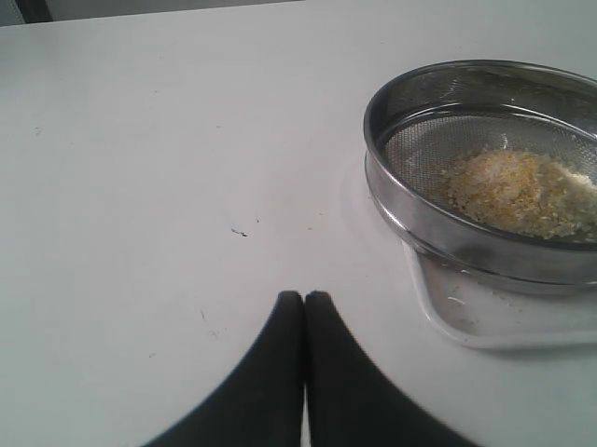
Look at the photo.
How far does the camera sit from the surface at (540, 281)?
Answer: ~10.0 inches
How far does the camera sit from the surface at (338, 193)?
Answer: ~13.8 inches
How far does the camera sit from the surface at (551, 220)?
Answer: ~11.3 inches
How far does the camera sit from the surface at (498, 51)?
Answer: ~20.1 inches
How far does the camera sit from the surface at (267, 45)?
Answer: ~22.2 inches
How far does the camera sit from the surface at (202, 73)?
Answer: ~20.4 inches
